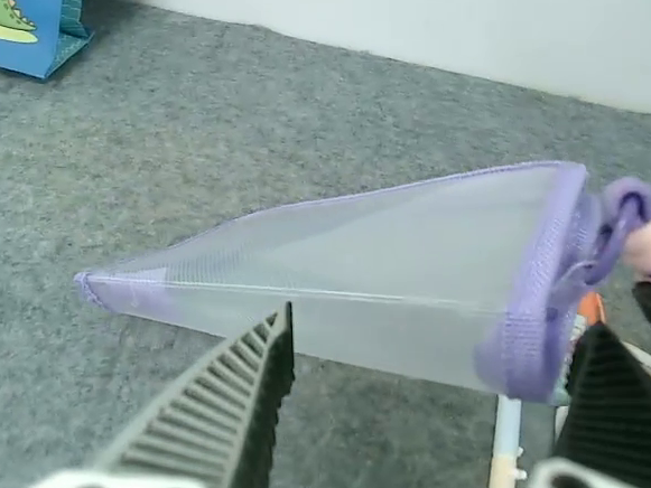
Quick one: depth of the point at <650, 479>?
I'd estimate 7.1 cm.
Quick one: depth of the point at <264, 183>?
I'd estimate 39.5 cm.
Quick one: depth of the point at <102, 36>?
I'd estimate 43.6 cm.
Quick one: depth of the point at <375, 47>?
I'd estimate 52.7 cm.
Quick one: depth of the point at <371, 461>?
I'd estimate 26.5 cm.
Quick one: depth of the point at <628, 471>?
I'd estimate 7.3 cm.
